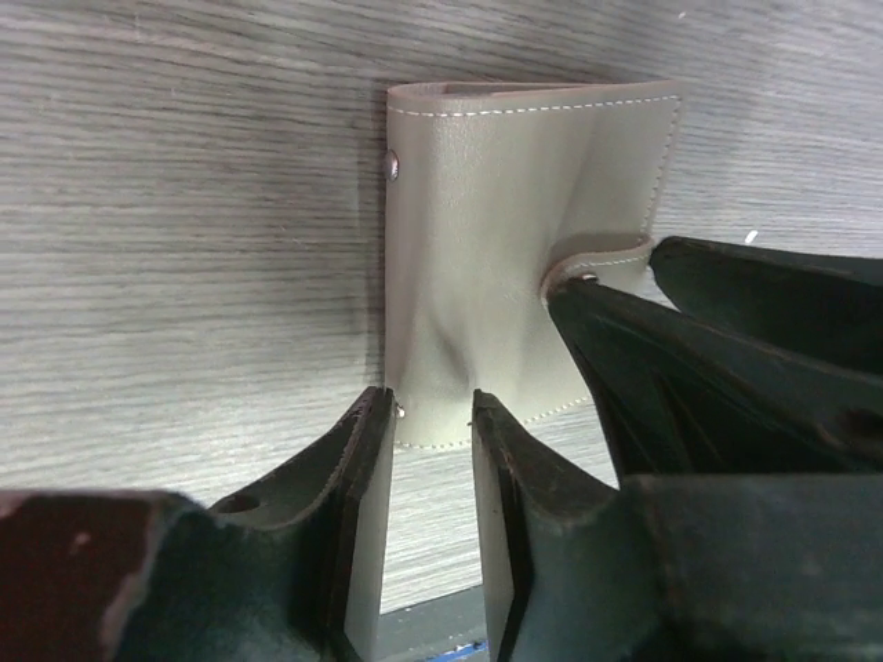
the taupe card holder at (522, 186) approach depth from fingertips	0.03 meters
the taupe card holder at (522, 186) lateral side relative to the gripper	right
